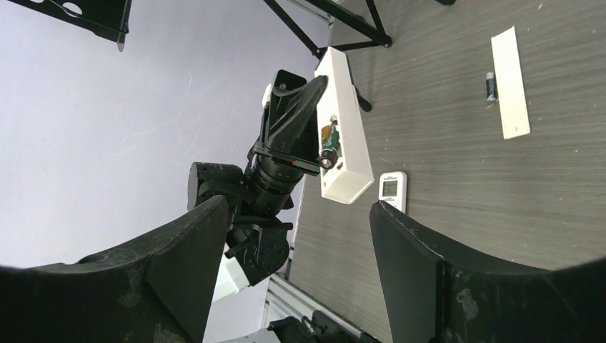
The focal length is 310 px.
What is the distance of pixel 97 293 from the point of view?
5.6 centimetres

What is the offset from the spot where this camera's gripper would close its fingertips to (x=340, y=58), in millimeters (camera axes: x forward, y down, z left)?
(119, -116, -34)

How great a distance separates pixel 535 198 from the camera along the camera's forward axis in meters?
0.35

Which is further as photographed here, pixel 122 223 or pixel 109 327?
pixel 122 223

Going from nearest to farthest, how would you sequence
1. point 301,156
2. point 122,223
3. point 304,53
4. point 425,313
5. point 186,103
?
point 425,313, point 301,156, point 122,223, point 186,103, point 304,53

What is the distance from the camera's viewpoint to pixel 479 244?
0.39m

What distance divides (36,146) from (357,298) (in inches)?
25.10

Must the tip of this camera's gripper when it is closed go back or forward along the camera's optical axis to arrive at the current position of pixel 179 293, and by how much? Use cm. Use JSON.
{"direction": "back", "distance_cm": 5.5}

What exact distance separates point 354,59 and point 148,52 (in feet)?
1.44

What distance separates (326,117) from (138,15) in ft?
1.99

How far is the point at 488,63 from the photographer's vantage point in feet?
1.39

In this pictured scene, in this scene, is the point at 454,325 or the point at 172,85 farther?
the point at 172,85

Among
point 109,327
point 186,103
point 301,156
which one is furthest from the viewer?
point 186,103

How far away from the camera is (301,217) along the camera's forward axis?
2.453 ft

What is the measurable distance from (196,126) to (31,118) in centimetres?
28.6

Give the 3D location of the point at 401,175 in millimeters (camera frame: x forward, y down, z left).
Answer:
(491, 5, -153)

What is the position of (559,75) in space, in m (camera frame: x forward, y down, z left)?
(0.350, -0.111, -0.291)

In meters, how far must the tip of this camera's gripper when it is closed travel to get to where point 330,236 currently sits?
0.51

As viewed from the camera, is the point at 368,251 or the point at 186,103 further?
the point at 186,103

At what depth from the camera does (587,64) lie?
1.084 feet

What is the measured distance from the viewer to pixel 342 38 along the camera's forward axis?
29.49 inches

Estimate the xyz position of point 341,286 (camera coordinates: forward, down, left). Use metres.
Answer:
(0.585, 0.216, -0.070)

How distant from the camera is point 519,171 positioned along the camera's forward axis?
0.37m

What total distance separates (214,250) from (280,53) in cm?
75.2

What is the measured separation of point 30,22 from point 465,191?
0.77 meters

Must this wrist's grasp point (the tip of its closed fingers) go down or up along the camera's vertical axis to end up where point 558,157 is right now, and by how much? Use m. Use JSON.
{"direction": "up", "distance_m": 0.033}

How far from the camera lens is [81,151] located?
588 millimetres
